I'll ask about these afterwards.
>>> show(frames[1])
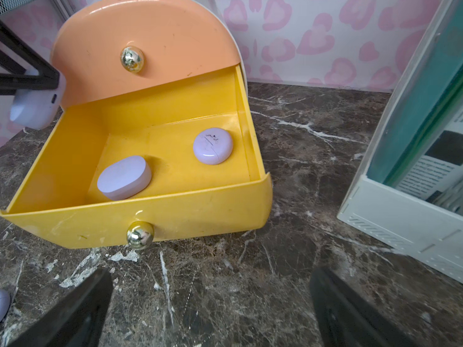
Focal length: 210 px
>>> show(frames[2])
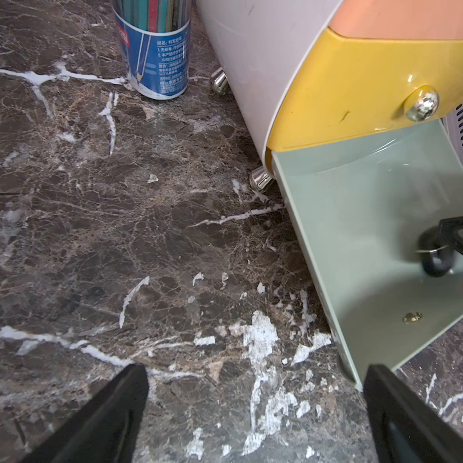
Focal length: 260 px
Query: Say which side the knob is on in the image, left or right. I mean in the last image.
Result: right
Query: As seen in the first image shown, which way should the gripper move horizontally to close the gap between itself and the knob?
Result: left
